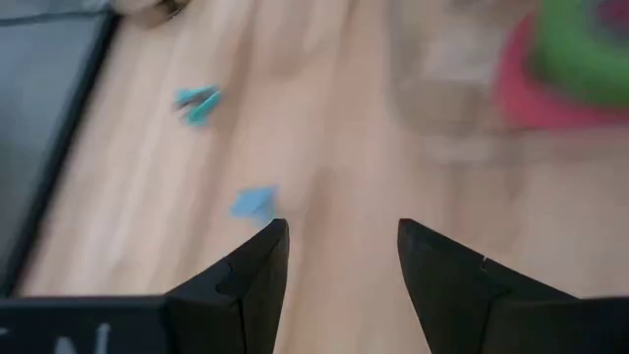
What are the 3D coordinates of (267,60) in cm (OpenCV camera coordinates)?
(-6.1, -14.8, 39.4)

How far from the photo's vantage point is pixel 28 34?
0.570 metres

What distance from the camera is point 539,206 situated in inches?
10.23

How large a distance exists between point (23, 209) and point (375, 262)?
1.600 ft

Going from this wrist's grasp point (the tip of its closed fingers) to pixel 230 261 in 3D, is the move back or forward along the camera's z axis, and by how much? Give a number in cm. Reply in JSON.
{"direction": "back", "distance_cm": 3.6}

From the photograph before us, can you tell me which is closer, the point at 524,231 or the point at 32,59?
the point at 524,231

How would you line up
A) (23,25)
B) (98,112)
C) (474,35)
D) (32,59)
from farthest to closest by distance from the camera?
(23,25), (32,59), (98,112), (474,35)

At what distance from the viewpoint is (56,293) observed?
39.5cm

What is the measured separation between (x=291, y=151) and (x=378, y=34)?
163 mm

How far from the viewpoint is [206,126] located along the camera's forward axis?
15.54 inches

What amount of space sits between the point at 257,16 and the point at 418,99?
0.250m

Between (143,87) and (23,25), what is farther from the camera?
(23,25)

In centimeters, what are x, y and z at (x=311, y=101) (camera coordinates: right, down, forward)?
(-0.7, -8.8, 35.7)

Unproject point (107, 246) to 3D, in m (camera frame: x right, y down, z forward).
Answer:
(-0.260, 0.082, 0.391)

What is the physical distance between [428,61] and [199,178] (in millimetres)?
286

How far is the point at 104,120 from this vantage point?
45.9 cm

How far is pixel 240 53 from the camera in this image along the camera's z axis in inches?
16.22

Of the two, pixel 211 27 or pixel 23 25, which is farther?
pixel 23 25

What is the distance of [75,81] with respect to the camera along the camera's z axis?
19.22 inches

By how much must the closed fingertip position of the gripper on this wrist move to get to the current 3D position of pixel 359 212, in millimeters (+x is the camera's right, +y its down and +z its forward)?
(30, 12, 196)

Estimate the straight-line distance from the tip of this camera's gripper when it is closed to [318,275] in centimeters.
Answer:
20.4

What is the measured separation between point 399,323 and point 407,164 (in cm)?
14.1

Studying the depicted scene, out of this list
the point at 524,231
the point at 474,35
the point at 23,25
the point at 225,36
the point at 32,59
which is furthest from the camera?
the point at 23,25

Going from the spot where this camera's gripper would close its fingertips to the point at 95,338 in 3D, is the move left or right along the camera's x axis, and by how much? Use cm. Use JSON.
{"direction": "left", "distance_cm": 3.5}

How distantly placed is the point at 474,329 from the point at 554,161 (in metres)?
0.265

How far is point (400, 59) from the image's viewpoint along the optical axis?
1.104ft

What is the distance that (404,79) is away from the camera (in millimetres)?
329
